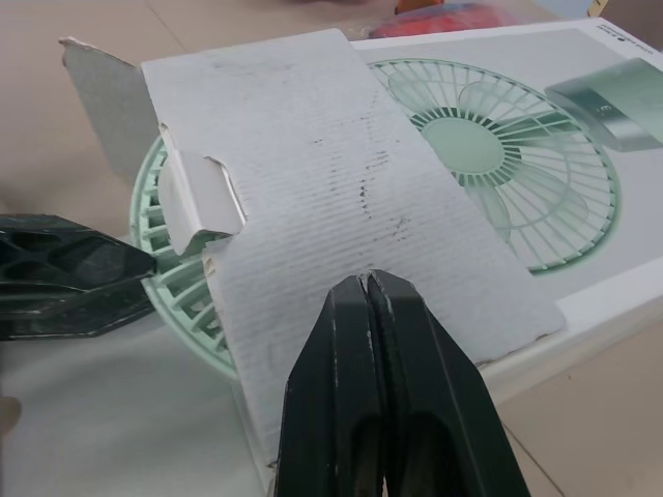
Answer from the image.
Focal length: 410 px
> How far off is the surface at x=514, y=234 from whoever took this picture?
13.2 centimetres
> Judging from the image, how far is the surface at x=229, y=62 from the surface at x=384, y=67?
6.5 centimetres
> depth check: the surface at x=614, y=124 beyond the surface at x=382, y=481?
yes
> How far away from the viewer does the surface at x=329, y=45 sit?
16.0 centimetres
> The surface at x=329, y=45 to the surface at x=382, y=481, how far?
15.1 centimetres
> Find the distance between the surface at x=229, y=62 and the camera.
14.8 centimetres
